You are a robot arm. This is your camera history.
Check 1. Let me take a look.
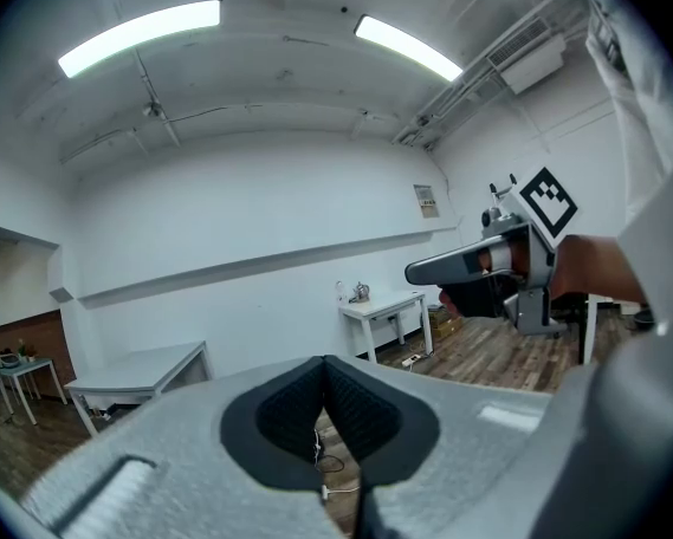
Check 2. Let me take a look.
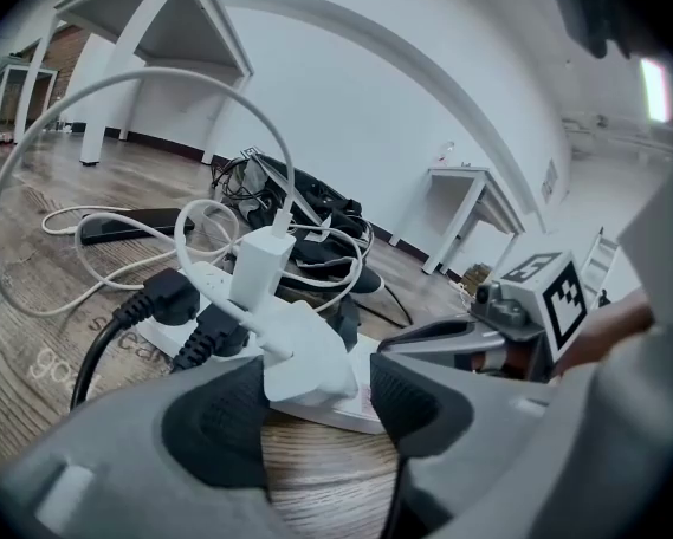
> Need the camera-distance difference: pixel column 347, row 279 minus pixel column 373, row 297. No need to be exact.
-0.2 m
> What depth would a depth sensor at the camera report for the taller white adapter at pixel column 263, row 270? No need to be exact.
0.1 m
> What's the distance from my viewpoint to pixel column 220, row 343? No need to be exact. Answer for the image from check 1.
1.6 m
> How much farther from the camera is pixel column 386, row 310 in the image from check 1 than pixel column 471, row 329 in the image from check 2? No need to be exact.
1.5 m
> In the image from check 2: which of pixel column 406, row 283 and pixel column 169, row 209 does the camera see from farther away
Pixel column 406, row 283
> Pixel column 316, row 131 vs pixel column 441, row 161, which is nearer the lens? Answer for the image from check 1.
Pixel column 316, row 131
